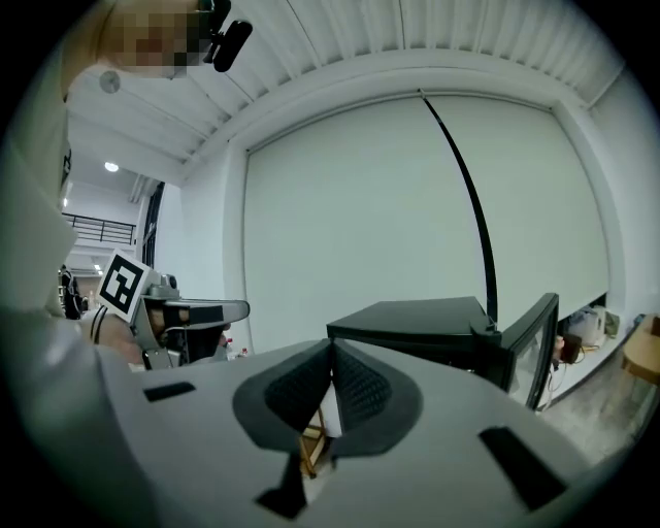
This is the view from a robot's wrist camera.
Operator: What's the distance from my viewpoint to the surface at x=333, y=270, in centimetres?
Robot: 98.8 cm
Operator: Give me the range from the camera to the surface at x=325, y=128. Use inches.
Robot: 42.4 in
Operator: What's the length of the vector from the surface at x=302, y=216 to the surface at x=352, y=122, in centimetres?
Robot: 89.2 cm
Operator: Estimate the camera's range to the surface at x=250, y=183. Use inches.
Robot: 51.2 in
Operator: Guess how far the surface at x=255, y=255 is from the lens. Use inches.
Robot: 47.7 in
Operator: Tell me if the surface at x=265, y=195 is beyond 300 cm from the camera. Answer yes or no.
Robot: no
